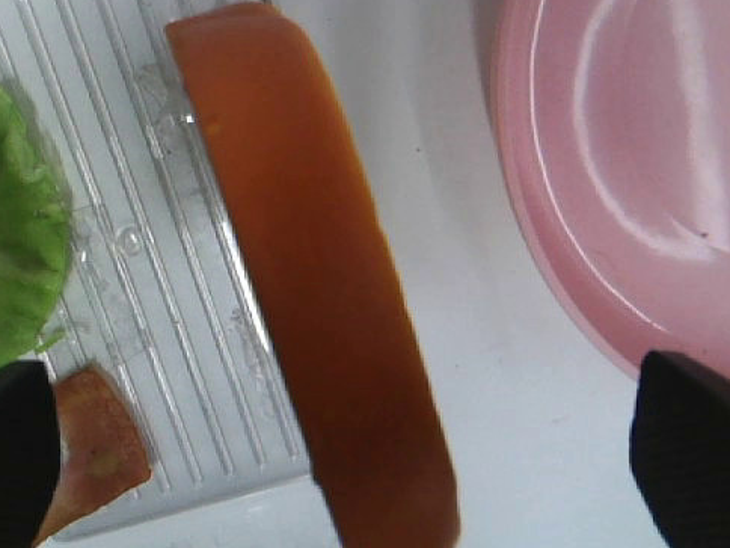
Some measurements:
Find the depth of the surface at (312, 340).
(1) 9cm
(2) 56cm
(3) 17cm
(4) 31cm
Answer: 1
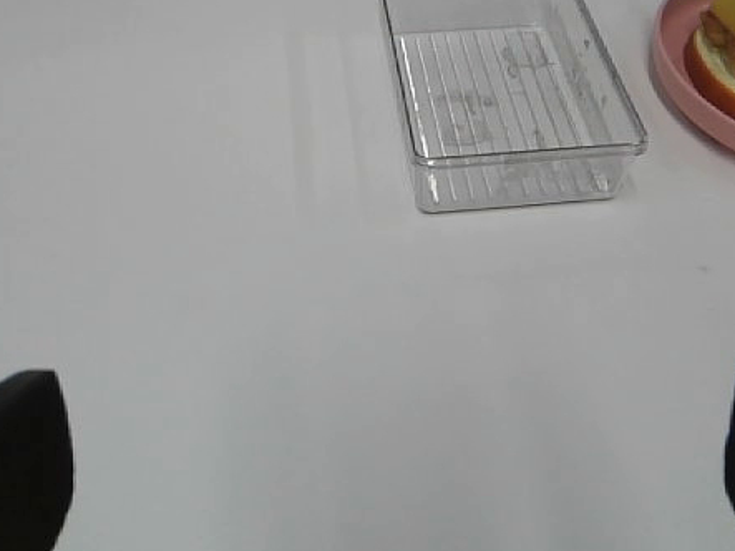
Find the depth of the box at (510, 88).
(1) 54cm
(2) 25cm
Answer: 1
